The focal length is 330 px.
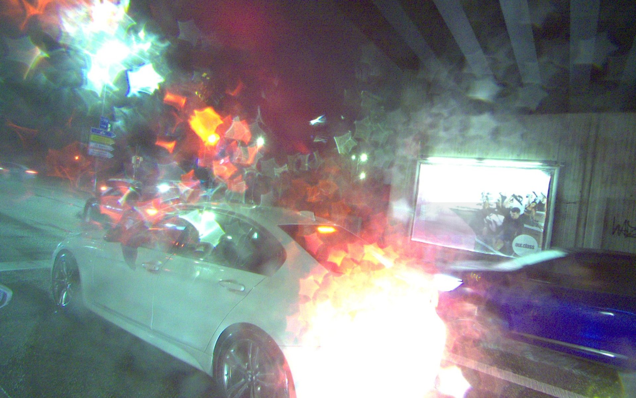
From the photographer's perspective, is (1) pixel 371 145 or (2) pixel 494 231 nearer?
(2) pixel 494 231

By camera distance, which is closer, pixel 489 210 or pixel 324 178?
pixel 489 210

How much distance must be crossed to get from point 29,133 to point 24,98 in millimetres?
7930

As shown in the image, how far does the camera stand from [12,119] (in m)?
53.1

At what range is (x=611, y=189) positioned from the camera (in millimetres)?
8508

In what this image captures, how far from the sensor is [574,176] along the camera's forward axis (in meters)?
8.91

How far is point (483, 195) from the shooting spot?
9870 mm

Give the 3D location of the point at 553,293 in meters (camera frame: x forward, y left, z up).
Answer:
(4.01, -2.87, -1.00)

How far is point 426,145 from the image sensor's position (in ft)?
35.7

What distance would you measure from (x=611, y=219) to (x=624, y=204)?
1.47 ft

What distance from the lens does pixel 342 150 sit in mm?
36237

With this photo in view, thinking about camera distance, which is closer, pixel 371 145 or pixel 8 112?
pixel 371 145

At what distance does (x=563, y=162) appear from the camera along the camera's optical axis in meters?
9.01

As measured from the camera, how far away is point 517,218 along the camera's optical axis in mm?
9412

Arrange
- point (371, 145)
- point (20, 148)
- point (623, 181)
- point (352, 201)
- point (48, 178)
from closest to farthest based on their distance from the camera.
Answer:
point (623, 181) < point (352, 201) < point (371, 145) < point (48, 178) < point (20, 148)

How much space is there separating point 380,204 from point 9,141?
67077 mm

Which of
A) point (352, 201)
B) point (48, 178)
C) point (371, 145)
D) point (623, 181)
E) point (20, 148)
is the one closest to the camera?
point (623, 181)

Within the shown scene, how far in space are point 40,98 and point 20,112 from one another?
3711 mm

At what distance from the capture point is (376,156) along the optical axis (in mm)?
35823

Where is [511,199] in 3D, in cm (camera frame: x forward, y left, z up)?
(950, -560, 25)

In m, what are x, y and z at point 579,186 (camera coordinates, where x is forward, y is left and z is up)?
(8.85, -7.05, 0.56)

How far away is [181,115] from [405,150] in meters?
66.2

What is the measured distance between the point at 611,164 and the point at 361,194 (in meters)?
9.94
